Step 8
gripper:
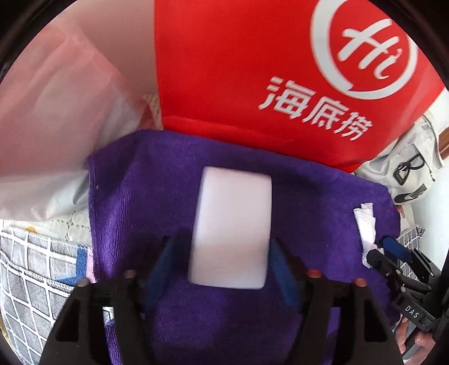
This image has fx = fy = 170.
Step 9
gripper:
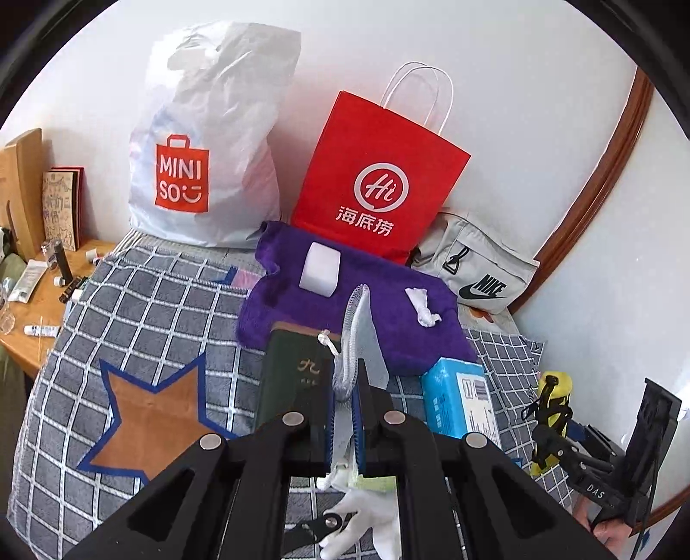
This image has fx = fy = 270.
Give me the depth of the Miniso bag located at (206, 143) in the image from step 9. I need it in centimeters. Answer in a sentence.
The distance between the lens and the Miniso bag located at (206, 143) in the image from step 9 is 22.8 cm.
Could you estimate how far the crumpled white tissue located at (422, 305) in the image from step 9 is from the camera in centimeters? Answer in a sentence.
The estimated depth of the crumpled white tissue located at (422, 305) in the image from step 9 from the camera is 45.5 cm.
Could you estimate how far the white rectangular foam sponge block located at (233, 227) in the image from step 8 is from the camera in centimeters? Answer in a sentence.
The z-distance from the camera to the white rectangular foam sponge block located at (233, 227) in the image from step 8 is 11.0 cm.
